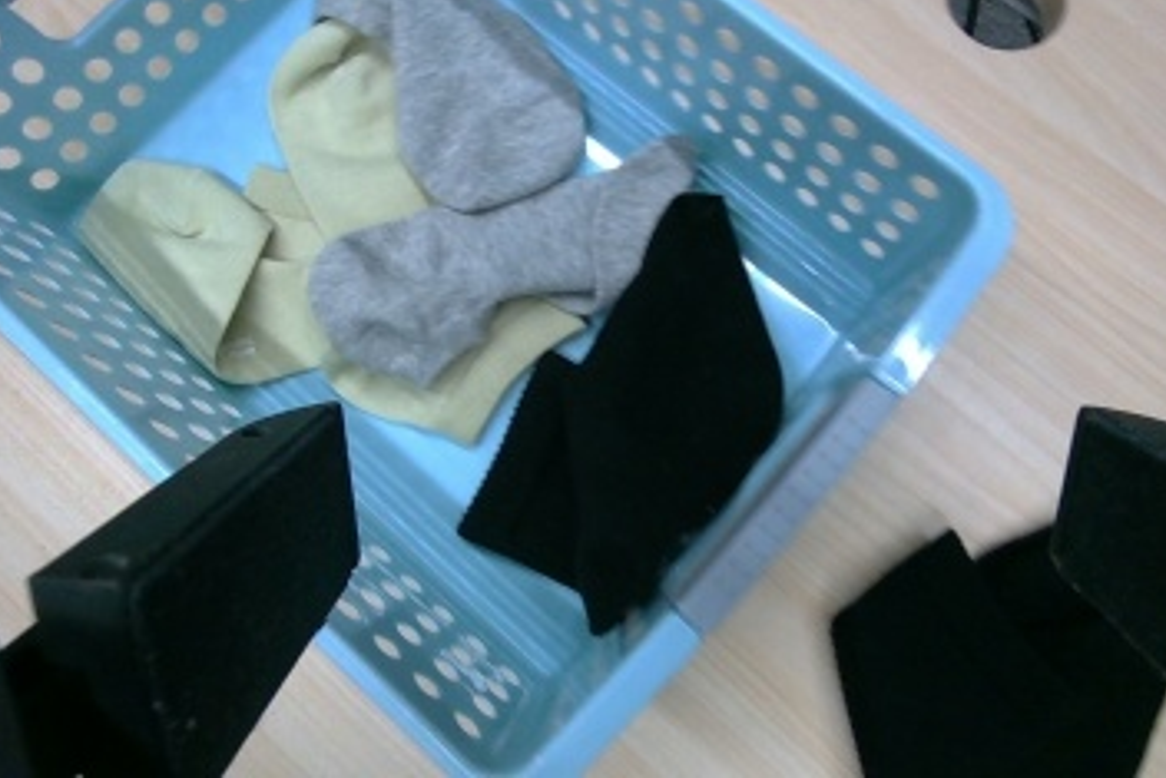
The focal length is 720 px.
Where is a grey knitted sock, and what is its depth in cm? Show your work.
Location: (412, 279)
Endpoints: (326, 327), (649, 230)
Size in the image = √((649 − 326)² + (327 − 230)²) = 337 px
Real size ≈ 11.9 cm
Distance from the camera = focal length × real size ÷ size in the image = 720 × 11.9 ÷ 337 = 25.4 cm
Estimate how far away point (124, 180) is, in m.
0.28
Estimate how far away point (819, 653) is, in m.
0.26
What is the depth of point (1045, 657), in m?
0.24
